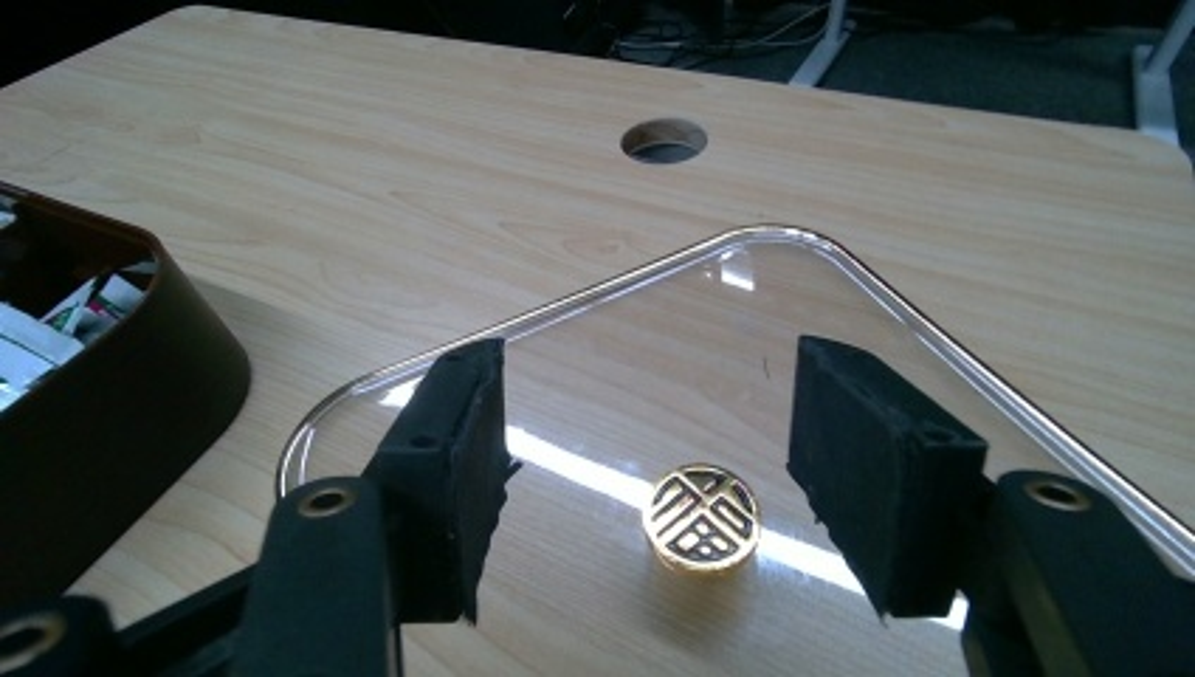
In reality, the small gold disc at <703, 509> is three centimetres wide.
